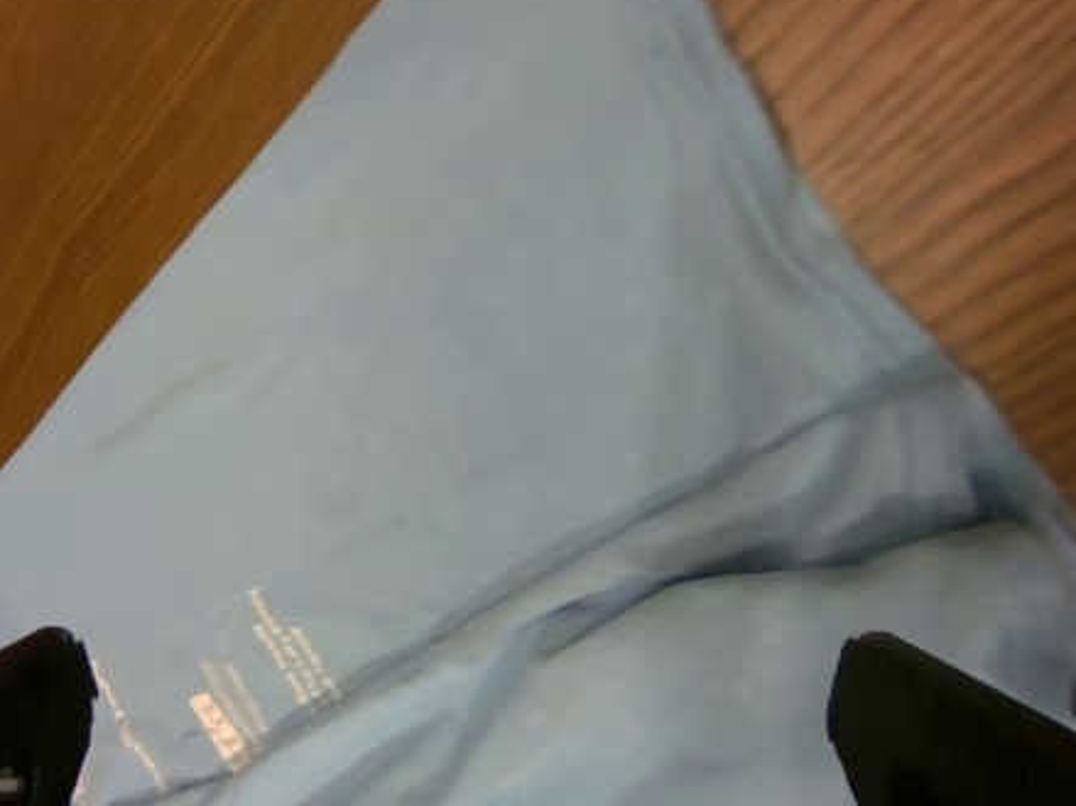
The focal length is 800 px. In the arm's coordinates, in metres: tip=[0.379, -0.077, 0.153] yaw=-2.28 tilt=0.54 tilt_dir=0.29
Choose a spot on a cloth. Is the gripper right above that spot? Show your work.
Cloth: pixel (513, 388)
Spot straight below the gripper: (707, 428)
Offset right in the image ~ -0.064 m
Offset up in the image ~ 0.007 m
Image right, in the arm's axes = (cos(yaw), sin(yaw)) = (cos(-2.28), sin(-2.28)) = (-0.651, -0.759)
Image up, in the arm's axes = (-sin(yaw), cos(yaw)) = (0.759, -0.651)
Move = offset right * image right + offset up * image up = -0.064 * (-0.651, -0.759) + 0.007 * (0.759, -0.651) = (0.047, 0.044) m
New position = tip + move = (0.379, -0.077) + (0.047, 0.044) = (0.426, -0.033) m
Length of the move = sqrt(0.047**2 + 0.044**2) = 0.064 m
Lined up (within 0.02 m)? 0.064 >= 0.02, so no
